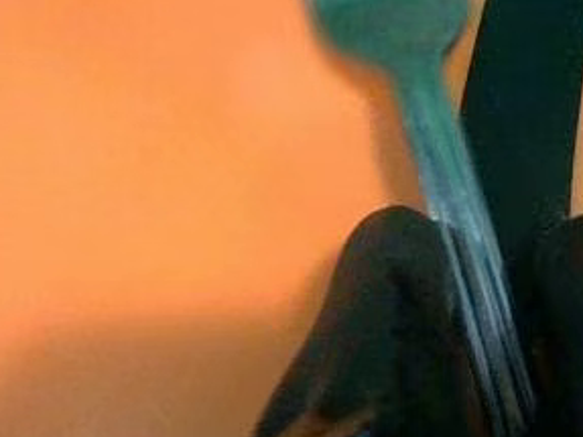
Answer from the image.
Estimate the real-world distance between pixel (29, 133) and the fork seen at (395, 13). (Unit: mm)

56 mm

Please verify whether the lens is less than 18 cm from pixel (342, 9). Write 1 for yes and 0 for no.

1

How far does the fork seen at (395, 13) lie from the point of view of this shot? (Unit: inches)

4.6 in

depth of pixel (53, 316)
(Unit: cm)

11.6 cm

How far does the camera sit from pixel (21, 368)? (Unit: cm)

11.4 cm

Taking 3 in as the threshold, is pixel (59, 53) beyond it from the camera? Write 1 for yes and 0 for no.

1

